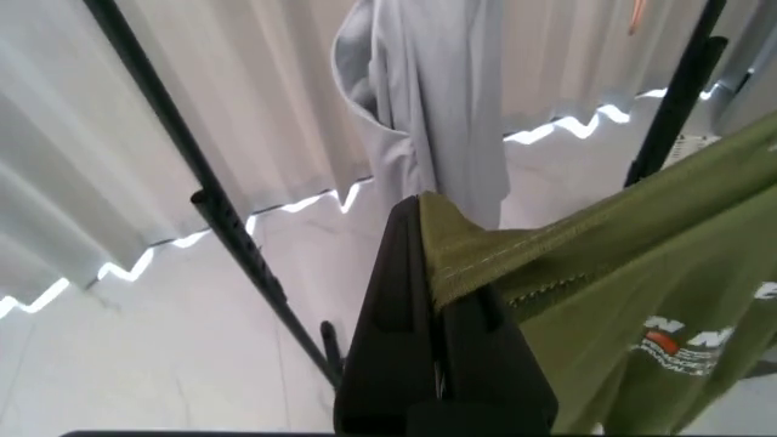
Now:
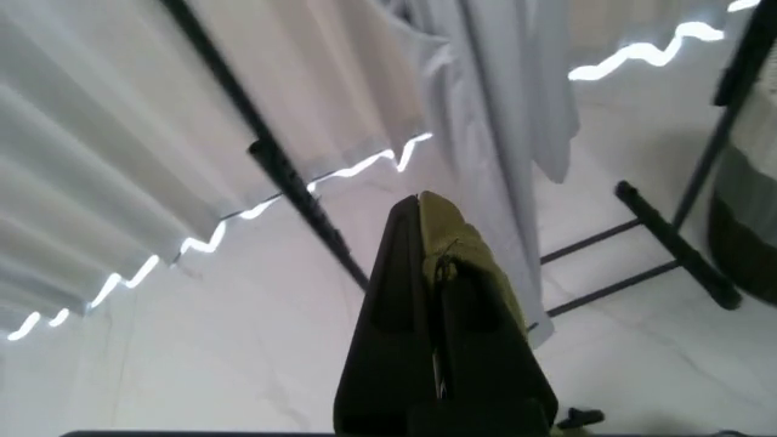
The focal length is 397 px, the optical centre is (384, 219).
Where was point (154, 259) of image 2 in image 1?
[63, 282]
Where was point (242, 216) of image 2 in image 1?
[173, 244]
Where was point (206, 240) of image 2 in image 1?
[128, 268]
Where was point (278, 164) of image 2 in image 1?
[222, 215]
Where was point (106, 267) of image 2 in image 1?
[1, 291]
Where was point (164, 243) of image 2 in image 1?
[79, 266]
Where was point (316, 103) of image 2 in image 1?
[264, 138]
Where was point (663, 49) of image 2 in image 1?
[585, 123]
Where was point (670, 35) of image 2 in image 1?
[592, 113]
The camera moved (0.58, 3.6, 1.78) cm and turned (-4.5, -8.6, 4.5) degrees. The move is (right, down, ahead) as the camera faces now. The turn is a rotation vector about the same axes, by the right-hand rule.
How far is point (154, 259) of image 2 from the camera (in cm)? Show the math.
Match in image 1: (63, 282)
Lens distortion: small
Corrected for the turn = (63, 282) rotated by (4.5, 8.6, -4.5) degrees = (158, 266)
Parallax in y = 266 - 259 = 7 px, too small to triangulate
Estimated depth: about 148.7 cm
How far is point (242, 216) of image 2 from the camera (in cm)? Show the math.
Match in image 1: (173, 244)
Lens distortion: small
Corrected for the turn = (173, 244) rotated by (4.5, 8.6, -4.5) degrees = (246, 225)
Parallax in y = 225 - 216 = 9 px, too small to triangulate
Estimated depth: about 154.8 cm
